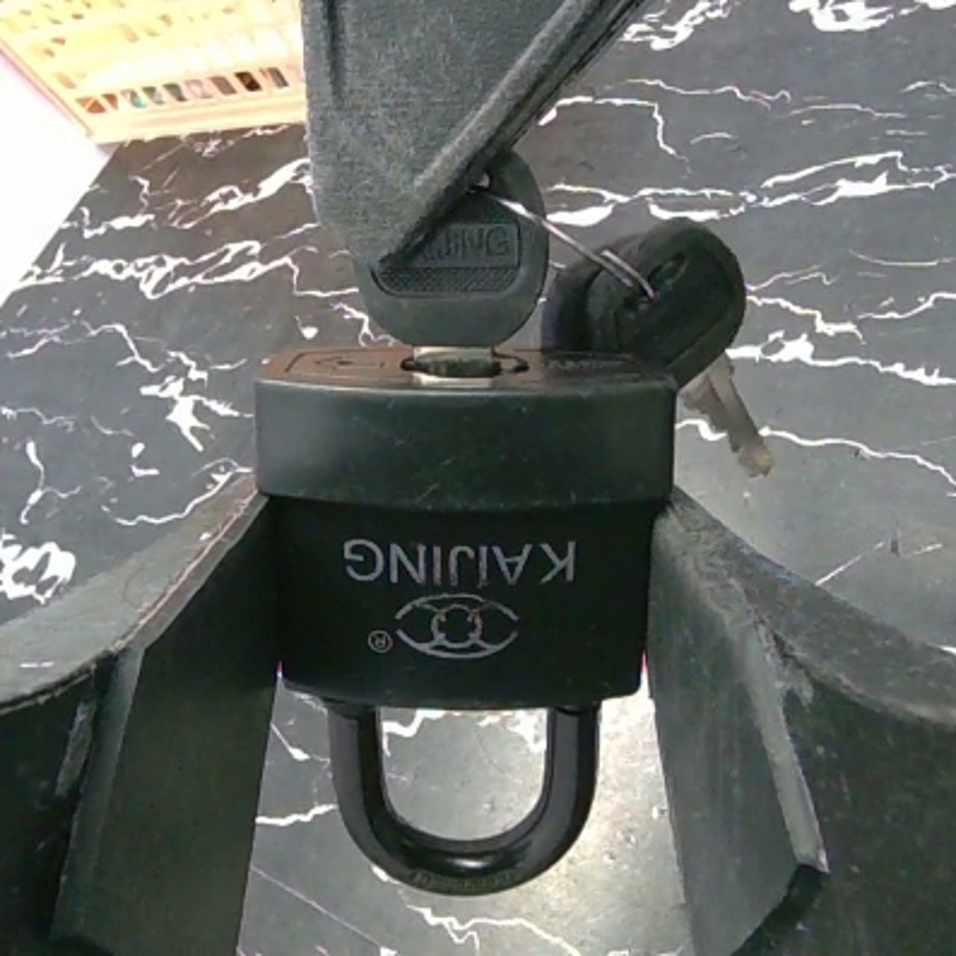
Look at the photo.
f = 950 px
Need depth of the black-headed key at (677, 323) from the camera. It's about 14.6 cm away.
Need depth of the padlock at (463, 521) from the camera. It's about 12.2 cm away.
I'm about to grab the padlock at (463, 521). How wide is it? My estimate is 4.9 cm.
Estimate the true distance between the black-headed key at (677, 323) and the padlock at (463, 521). About 4.9 cm, straight-line.
